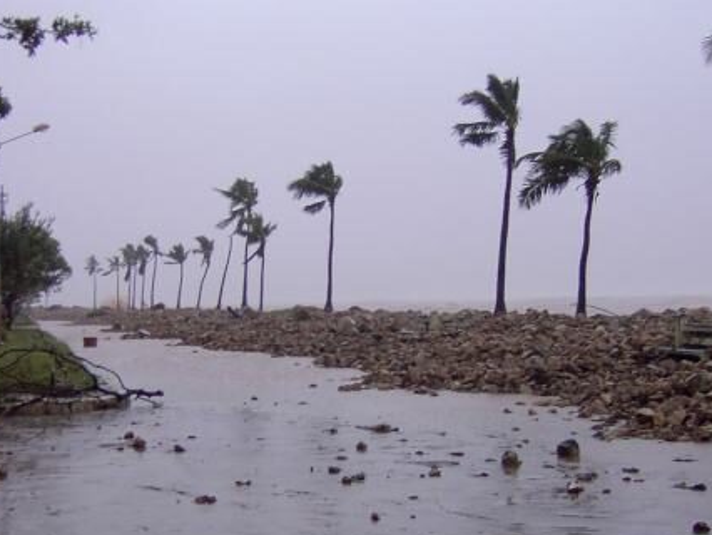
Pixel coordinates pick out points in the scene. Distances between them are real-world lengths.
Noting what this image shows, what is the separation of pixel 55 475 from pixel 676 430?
28.6 ft

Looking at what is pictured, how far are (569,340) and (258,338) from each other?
26812 mm

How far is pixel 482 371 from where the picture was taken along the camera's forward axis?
27.4m

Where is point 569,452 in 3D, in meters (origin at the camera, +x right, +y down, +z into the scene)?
(2.52, 2.19, 14.17)

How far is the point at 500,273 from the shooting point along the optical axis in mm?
51626

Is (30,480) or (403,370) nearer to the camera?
(30,480)

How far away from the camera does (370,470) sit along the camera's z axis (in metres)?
13.0

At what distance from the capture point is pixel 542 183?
48708mm

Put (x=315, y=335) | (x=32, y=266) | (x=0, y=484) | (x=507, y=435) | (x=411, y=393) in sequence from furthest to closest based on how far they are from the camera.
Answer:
(x=32, y=266) > (x=315, y=335) > (x=411, y=393) > (x=507, y=435) > (x=0, y=484)

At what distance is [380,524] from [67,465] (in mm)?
4962

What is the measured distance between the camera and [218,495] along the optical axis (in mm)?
11193

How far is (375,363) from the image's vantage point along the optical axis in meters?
35.2

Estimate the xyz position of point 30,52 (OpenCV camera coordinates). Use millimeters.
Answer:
(-5286, -3485, 19410)

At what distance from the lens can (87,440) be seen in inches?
625

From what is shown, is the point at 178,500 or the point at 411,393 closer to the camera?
the point at 178,500

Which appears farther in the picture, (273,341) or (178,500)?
(273,341)

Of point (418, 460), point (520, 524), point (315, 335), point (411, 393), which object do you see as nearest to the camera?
point (520, 524)

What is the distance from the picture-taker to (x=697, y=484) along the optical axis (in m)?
12.0

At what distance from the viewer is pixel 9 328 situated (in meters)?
55.4

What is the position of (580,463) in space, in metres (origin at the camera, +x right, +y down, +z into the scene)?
(2.56, 2.25, 13.66)

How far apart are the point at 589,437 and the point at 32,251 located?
151ft

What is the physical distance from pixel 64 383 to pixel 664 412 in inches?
421

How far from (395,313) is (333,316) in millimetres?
4228
